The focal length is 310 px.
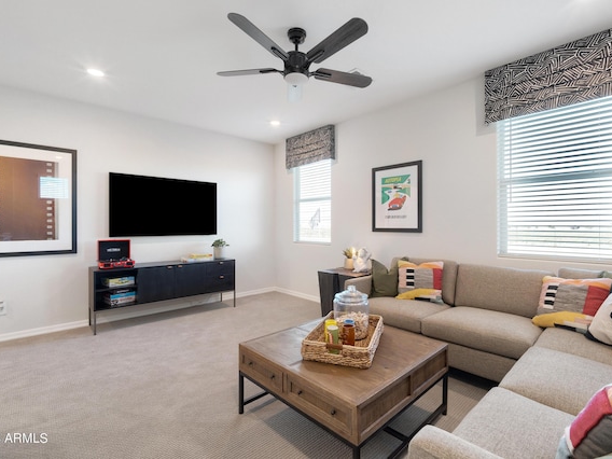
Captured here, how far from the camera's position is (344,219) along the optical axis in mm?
4422

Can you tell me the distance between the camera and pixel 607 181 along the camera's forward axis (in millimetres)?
2419

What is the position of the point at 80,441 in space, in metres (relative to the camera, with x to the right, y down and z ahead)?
(-1.25, 1.17, 1.78)

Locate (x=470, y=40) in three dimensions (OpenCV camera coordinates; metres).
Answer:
(1.30, -1.49, 2.44)

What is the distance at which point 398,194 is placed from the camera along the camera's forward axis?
375 cm

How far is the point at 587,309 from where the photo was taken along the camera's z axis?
2.02m

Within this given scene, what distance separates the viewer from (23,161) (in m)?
3.44

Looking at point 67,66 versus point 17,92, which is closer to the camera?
point 67,66

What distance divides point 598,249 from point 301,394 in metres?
2.64

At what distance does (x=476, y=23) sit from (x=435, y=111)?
1.19m

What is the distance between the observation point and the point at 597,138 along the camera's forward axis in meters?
2.45

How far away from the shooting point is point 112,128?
399 cm

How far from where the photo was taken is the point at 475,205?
3099 mm

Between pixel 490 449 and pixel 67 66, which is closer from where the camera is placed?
pixel 490 449

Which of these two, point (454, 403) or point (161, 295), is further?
point (161, 295)

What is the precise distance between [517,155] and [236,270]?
13.3 ft

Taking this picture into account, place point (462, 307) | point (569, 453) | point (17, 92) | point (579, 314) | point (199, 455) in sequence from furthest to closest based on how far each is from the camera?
point (17, 92) > point (462, 307) > point (579, 314) > point (199, 455) > point (569, 453)

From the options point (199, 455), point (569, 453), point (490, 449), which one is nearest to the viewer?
point (569, 453)

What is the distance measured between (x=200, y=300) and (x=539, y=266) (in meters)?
4.20

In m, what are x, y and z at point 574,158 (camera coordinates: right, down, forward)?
(2.25, -0.59, 2.55)

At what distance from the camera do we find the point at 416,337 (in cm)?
198

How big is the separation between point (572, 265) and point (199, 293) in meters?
4.04

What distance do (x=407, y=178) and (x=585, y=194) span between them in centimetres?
162
